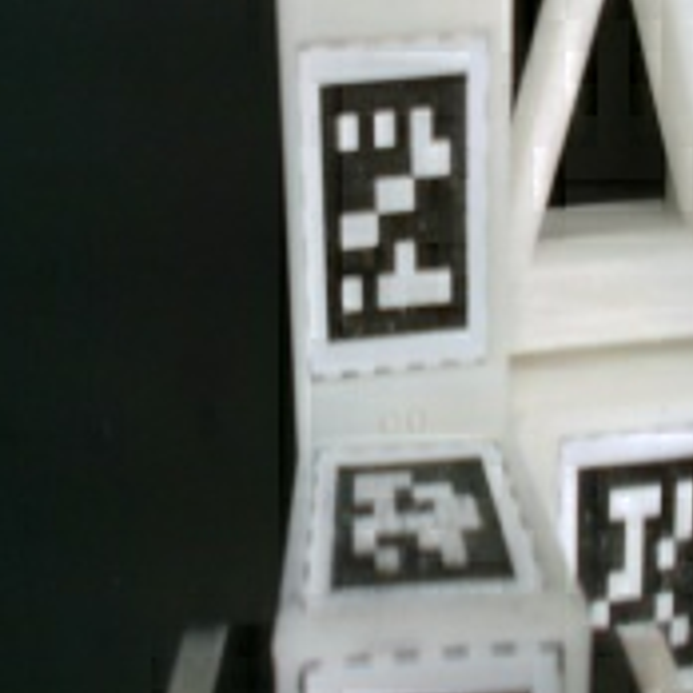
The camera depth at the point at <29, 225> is 18.3 cm.
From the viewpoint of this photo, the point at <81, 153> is 17.9 cm away.
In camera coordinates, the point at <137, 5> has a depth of 17.3 cm.
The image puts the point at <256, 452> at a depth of 19.2 cm.
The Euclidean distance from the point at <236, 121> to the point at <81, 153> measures 4.3 cm.
